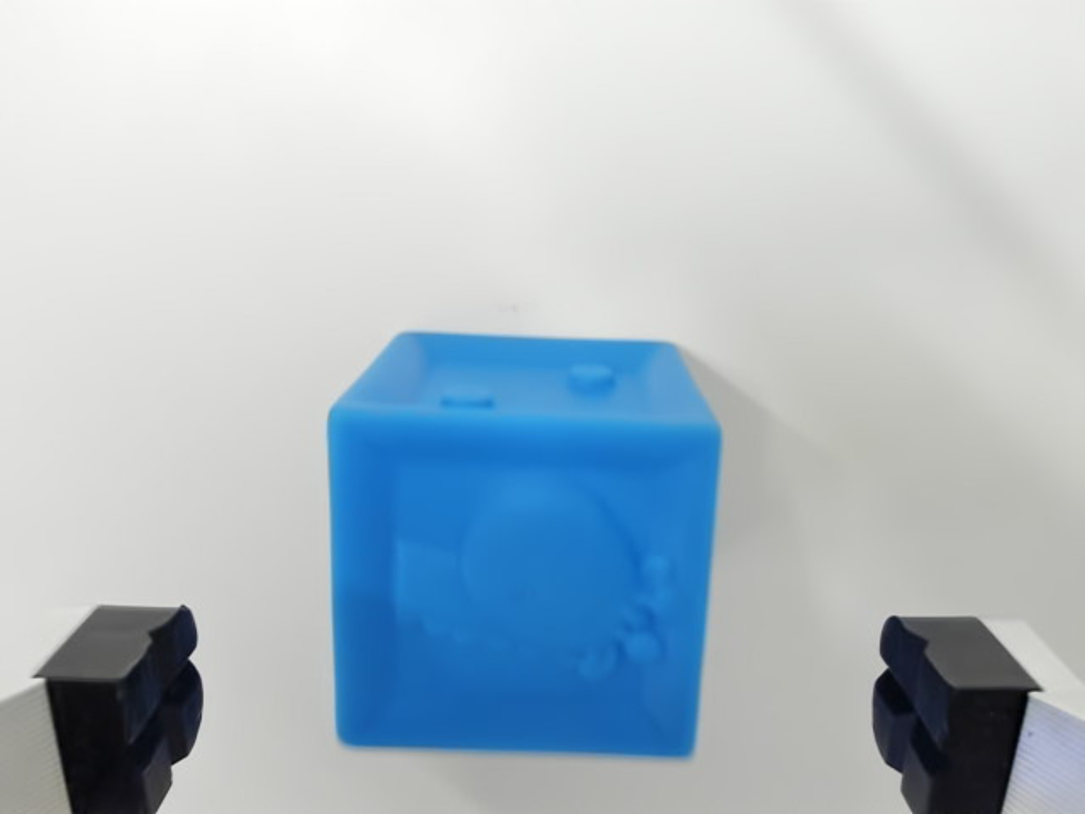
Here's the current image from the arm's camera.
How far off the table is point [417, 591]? 4.9 cm
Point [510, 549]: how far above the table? 4.9 cm
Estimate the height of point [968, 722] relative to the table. 8.3 cm
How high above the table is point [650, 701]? 5.0 cm
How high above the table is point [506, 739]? 4.9 cm
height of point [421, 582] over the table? 4.9 cm
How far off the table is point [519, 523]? 4.9 cm
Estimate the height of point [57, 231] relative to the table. 0.0 cm
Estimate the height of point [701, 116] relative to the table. 0.0 cm
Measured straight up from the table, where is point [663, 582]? 5.1 cm
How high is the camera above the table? 16.0 cm
